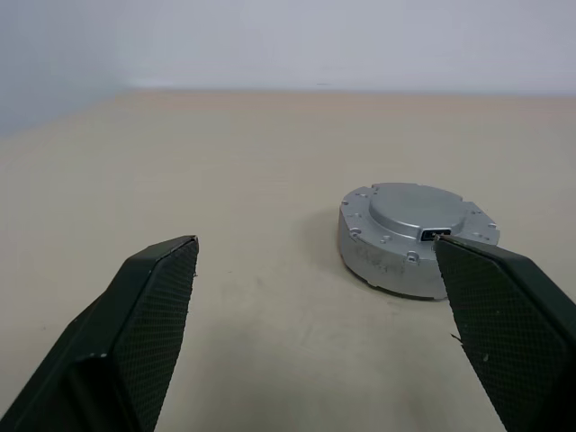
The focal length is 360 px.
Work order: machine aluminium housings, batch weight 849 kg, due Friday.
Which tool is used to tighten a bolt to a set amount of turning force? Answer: a torque wrench
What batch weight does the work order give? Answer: The work order gives a batch weight of 849 kg.
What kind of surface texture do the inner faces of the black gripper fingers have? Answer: a fine, mesh-like texture
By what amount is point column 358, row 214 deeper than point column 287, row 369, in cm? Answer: 5.1 cm
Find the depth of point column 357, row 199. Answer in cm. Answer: 21.0 cm
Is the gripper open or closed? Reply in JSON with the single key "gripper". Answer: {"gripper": "open"}
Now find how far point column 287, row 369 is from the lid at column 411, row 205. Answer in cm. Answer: 10.7 cm
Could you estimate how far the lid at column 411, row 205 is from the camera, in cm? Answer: 19.2 cm
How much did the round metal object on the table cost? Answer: I can't tell its price from the photo.
